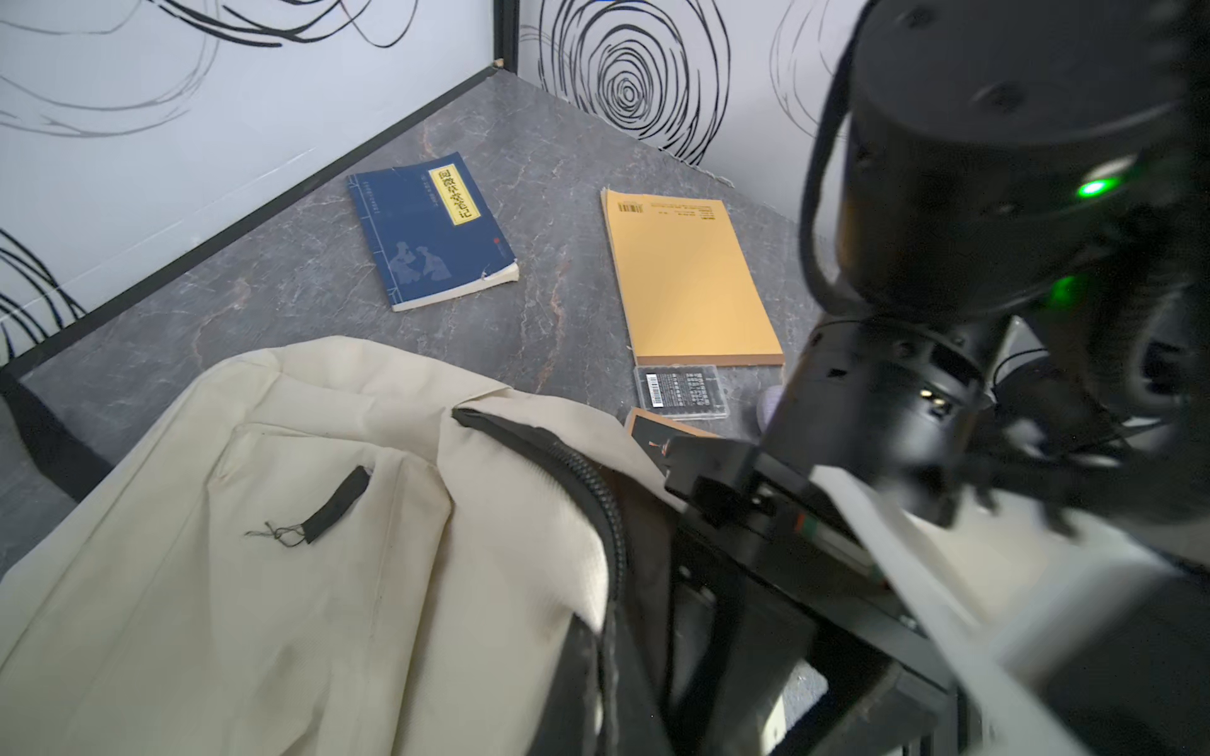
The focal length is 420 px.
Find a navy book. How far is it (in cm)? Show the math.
Location: (443, 253)
Edges: (370, 250), (487, 208)
Size in the image = sqrt((487 - 370)^2 + (250 - 208)^2) = 124 px
Physical size: about 12.8 cm
Distance from the camera = focal length * physical size / size in the image = 420 * 12.8 / 124 = 43.4 cm
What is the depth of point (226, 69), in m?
0.39
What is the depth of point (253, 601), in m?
0.24
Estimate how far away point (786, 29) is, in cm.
52.7
